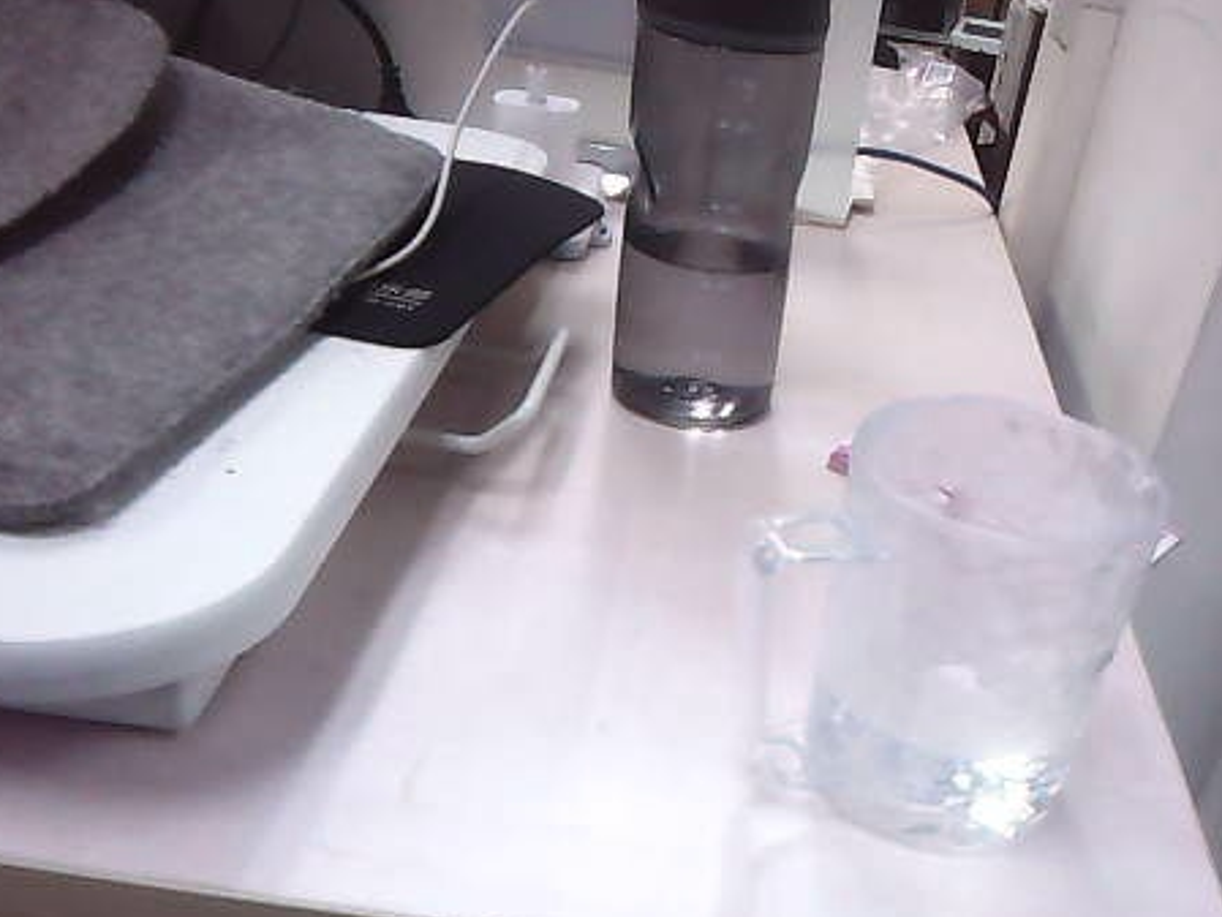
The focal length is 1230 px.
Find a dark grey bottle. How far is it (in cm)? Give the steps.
Position in the image: (730, 44)
Edges: (635, 193), (793, 204)
Size in pixels = √((793 - 635)² + (204 - 193)²) = 158 px
Actual size ≈ 6.1 cm
Depth = focal length × actual size / size in pixels = 1230 × 6.1 / 158 = 47.5 cm
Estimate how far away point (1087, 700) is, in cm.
31.3
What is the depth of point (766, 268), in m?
0.49
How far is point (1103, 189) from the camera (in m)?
0.70
